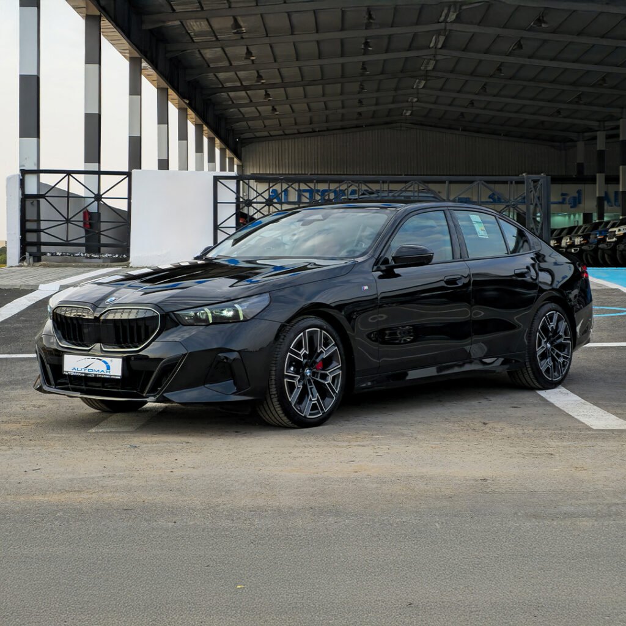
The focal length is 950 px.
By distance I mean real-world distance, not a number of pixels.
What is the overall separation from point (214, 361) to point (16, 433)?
137 centimetres

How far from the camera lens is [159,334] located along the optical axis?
5516mm

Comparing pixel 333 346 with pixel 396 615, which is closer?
pixel 396 615

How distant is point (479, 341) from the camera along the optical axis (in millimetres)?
6977

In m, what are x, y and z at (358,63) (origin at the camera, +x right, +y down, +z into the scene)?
(1.85, -10.15, 38.59)

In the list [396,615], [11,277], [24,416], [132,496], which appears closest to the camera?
[396,615]

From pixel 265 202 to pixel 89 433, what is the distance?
55.8 ft

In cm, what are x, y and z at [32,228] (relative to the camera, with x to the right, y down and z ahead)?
(-654, -197, 2214)

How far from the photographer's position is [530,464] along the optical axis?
4898 millimetres

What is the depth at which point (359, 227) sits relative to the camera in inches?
265

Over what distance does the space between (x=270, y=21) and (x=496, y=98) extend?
60.6ft

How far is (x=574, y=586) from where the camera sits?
3.16 m

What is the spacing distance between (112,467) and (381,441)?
1.57 m

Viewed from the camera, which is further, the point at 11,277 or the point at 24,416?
the point at 11,277

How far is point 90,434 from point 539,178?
66.0 feet

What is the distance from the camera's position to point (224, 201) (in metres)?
22.0

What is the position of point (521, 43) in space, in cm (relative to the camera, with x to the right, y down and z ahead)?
(768, -990, 3491)

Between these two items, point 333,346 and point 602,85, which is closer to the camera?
point 333,346

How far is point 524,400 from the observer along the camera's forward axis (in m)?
7.07

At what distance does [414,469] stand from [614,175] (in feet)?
182

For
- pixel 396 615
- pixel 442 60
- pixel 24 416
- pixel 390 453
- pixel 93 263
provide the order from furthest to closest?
pixel 442 60, pixel 93 263, pixel 24 416, pixel 390 453, pixel 396 615

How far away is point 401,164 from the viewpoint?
59.4m

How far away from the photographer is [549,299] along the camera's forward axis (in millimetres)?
7613
